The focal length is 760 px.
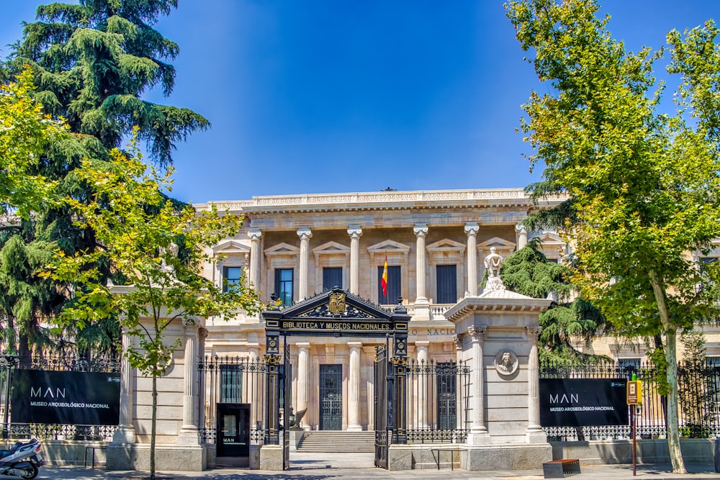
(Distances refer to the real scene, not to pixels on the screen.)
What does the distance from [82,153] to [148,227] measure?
11.0 metres

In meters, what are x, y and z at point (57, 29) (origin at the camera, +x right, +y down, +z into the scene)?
(-11.00, -7.66, 27.75)

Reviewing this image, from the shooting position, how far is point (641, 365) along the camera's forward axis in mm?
40188

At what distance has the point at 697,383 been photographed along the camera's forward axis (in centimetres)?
2091

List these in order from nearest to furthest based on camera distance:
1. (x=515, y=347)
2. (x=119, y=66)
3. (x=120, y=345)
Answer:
(x=515, y=347), (x=120, y=345), (x=119, y=66)

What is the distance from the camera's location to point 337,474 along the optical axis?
709 inches

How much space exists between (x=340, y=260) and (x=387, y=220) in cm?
420

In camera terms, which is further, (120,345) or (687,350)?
(687,350)

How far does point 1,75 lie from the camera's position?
2541 centimetres

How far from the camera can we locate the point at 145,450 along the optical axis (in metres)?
17.4

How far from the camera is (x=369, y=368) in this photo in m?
43.1

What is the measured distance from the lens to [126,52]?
28266 millimetres

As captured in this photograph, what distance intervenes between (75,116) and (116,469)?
1474 cm

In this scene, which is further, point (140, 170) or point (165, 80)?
point (165, 80)

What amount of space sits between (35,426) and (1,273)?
24.1 feet

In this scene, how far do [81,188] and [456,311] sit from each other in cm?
1316

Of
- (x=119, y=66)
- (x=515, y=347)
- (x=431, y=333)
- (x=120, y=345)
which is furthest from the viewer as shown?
(x=431, y=333)

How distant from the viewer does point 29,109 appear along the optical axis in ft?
54.2

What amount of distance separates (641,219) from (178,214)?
60.1ft

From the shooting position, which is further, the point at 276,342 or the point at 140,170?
the point at 276,342

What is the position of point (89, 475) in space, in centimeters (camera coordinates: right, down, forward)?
(-585, 509, 1648)

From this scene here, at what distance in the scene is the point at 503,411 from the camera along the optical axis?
18.1 m

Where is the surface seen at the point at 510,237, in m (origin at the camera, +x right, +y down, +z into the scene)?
(9.00, -0.17, 45.47)
